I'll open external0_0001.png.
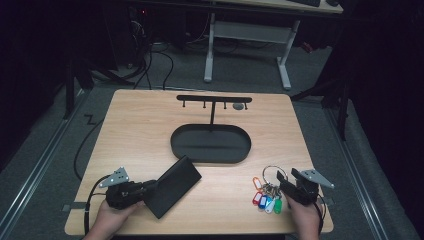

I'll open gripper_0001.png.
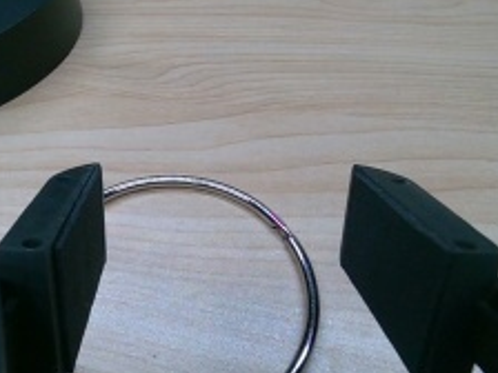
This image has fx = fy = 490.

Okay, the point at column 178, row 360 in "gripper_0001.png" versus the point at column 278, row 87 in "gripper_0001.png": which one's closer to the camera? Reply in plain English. The point at column 178, row 360 in "gripper_0001.png" is in front.
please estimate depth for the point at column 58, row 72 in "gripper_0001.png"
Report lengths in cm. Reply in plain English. It's 21.4 cm away.
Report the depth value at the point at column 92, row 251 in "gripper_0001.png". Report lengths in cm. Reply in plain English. About 8.9 cm.
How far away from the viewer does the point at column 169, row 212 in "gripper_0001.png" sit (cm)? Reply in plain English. I'd estimate 16.3 cm.
